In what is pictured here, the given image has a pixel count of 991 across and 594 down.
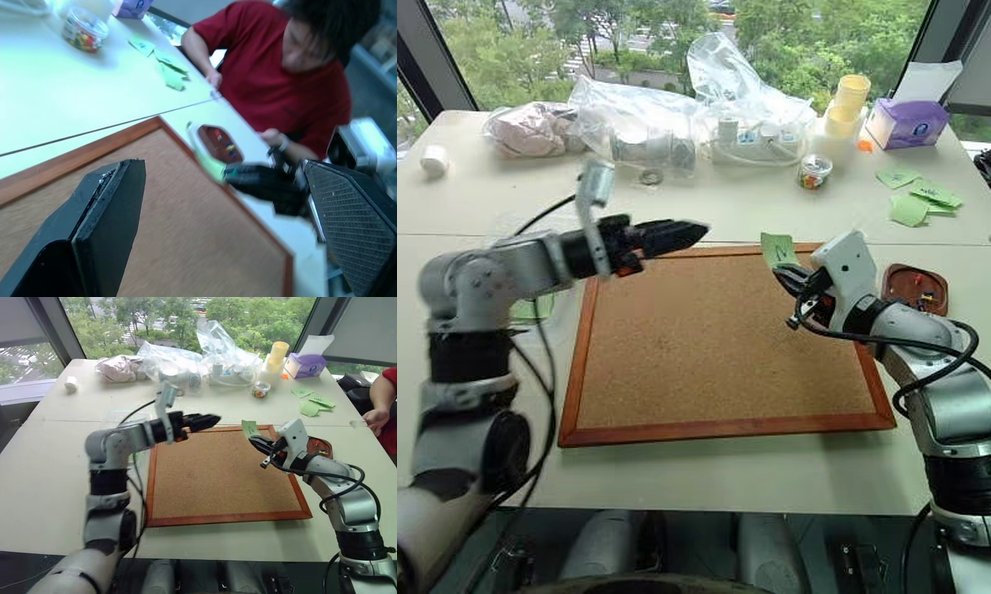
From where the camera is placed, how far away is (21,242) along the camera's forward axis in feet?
0.527

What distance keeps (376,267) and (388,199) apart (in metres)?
0.019

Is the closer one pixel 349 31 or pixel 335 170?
pixel 335 170

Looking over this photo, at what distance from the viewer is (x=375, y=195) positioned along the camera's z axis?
6.9 cm

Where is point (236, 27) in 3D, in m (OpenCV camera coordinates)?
(0.128, -0.408, 0.808)

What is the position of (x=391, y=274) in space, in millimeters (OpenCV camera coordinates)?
(48, 31, 60)

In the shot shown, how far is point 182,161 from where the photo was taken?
0.344 metres

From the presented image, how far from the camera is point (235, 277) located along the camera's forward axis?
0.876ft

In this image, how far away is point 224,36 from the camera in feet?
2.649

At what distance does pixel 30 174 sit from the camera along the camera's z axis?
0.191m

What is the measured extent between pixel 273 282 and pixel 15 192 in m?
0.295

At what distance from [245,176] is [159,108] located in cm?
22.5

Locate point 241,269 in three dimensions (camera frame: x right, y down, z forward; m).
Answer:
(0.050, 0.139, 0.282)

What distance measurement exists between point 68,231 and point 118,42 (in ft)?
1.560

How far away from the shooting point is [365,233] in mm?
68

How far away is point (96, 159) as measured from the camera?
0.803ft

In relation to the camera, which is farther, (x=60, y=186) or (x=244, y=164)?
(x=244, y=164)

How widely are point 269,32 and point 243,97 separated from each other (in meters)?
0.222

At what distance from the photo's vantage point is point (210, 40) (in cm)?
80.1

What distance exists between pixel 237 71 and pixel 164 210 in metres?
0.680

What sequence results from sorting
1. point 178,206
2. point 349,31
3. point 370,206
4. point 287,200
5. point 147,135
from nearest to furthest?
point 370,206 < point 287,200 < point 178,206 < point 147,135 < point 349,31

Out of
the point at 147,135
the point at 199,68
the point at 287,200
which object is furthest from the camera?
the point at 199,68

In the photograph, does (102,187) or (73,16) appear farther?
(73,16)
